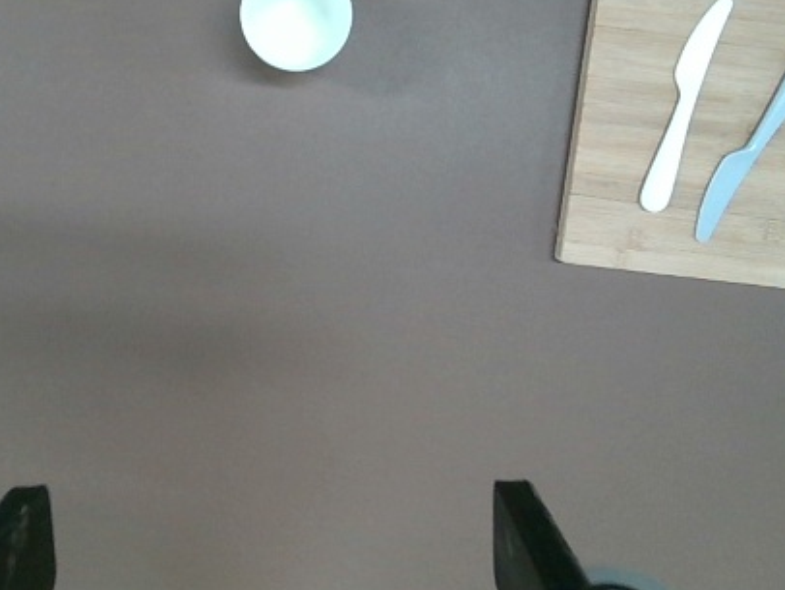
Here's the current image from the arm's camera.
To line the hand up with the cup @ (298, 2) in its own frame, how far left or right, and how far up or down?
Left: 2 millimetres / up: 174 millimetres
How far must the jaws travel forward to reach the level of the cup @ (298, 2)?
Approx. 401 millimetres
